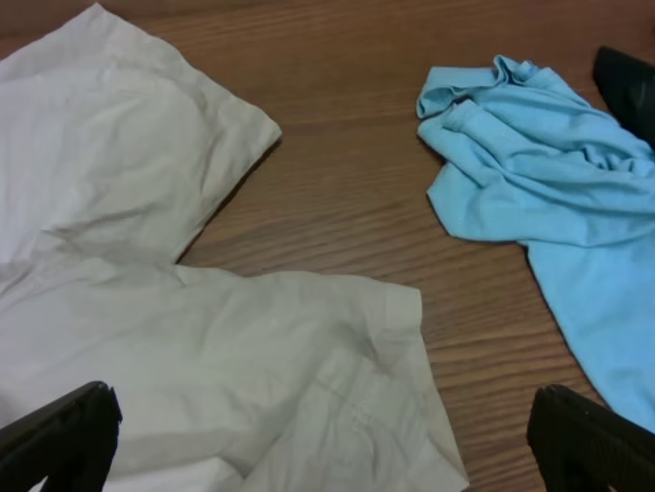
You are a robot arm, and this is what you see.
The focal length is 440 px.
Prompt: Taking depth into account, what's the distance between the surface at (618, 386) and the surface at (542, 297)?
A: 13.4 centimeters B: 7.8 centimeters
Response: B

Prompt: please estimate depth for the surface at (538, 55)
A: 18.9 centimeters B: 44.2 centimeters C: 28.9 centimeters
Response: B

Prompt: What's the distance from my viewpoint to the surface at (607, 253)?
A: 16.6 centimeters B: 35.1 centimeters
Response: B

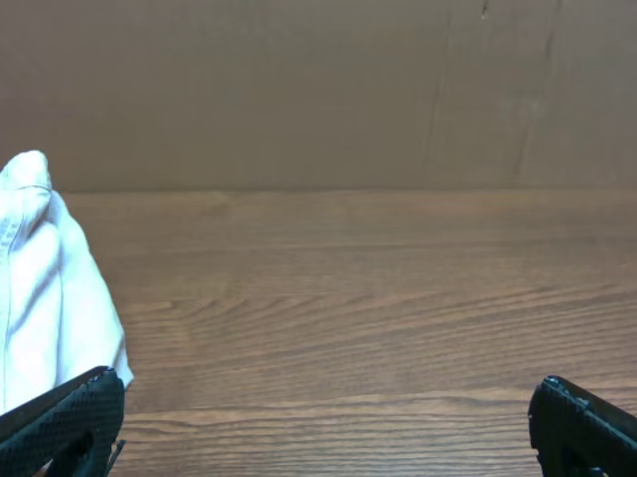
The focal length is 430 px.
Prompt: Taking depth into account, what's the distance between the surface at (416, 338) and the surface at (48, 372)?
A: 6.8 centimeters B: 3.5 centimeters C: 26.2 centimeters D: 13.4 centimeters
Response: C

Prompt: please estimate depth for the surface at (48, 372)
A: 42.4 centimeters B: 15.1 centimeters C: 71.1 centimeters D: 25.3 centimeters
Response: D

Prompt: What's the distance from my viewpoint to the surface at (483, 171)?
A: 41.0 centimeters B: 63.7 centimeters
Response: B

